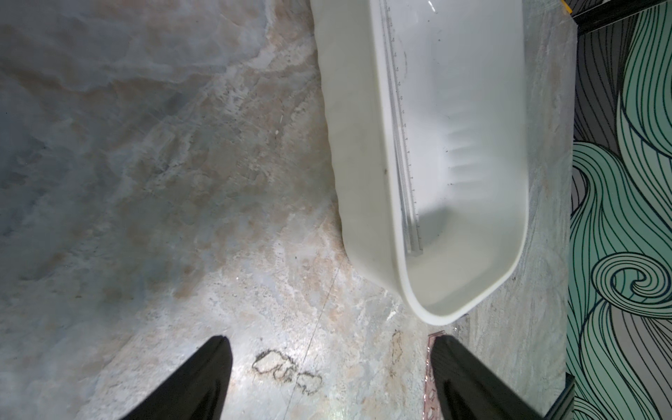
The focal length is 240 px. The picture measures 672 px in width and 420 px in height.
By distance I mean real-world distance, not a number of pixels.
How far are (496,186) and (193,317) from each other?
24.9cm

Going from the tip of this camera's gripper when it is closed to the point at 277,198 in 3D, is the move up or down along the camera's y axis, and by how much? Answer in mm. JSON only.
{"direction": "up", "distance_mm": 59}

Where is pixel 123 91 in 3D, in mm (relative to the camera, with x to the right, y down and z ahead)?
(-96, -53, 108)

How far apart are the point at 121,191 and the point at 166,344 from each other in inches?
2.94

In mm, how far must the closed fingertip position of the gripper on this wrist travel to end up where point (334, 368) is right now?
101

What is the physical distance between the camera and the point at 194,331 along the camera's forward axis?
127 mm

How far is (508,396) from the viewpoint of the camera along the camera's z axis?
6.4 centimetres

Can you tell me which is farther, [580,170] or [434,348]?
[580,170]

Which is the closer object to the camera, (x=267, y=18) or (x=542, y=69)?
(x=267, y=18)

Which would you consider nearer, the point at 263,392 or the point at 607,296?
the point at 263,392

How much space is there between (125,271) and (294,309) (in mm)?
93

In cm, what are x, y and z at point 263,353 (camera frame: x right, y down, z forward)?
(-4.2, 8.2, 14.8)

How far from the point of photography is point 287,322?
156 mm

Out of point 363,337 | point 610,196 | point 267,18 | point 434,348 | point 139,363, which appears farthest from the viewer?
point 610,196

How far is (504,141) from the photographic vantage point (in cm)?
20.2

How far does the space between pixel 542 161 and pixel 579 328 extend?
0.421m

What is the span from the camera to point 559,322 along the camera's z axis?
483mm

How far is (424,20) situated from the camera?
21.6cm

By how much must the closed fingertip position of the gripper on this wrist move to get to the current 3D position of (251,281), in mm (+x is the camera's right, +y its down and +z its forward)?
(-48, -12, 47)

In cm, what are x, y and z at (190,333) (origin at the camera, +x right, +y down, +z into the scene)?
(-7.5, 6.0, 12.6)

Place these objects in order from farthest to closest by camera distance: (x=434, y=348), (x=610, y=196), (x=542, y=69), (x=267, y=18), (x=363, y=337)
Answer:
(x=610, y=196)
(x=542, y=69)
(x=363, y=337)
(x=267, y=18)
(x=434, y=348)

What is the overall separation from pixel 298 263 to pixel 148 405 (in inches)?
4.01

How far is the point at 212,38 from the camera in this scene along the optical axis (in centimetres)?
12.7

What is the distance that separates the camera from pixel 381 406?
0.207 metres

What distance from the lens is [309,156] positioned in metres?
0.161

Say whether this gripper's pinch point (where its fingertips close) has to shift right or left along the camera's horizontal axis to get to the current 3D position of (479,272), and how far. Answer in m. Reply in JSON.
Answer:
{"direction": "right", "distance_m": 0.118}
